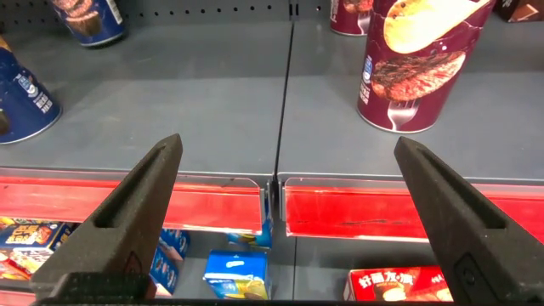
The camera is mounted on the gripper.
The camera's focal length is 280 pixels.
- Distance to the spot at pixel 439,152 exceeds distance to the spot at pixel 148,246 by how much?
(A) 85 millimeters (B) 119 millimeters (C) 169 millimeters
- B
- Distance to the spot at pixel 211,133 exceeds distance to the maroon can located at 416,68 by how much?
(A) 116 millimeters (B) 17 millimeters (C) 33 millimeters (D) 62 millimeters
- D
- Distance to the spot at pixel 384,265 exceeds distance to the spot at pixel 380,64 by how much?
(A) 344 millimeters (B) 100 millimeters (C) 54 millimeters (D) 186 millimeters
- A
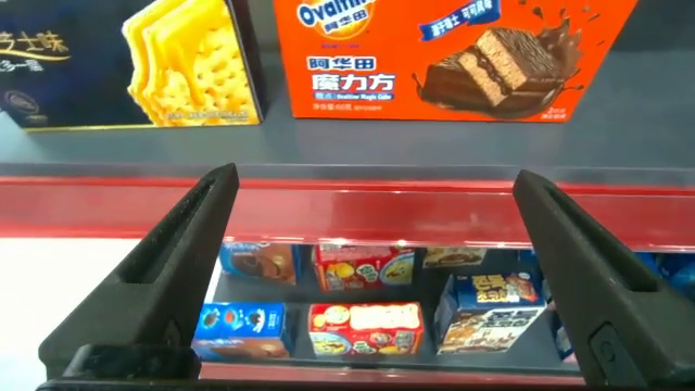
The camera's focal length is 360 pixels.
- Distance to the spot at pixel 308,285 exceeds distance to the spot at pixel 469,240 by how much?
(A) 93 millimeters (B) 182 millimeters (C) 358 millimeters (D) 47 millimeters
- C
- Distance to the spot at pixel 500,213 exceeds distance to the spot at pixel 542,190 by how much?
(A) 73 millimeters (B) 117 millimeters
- A
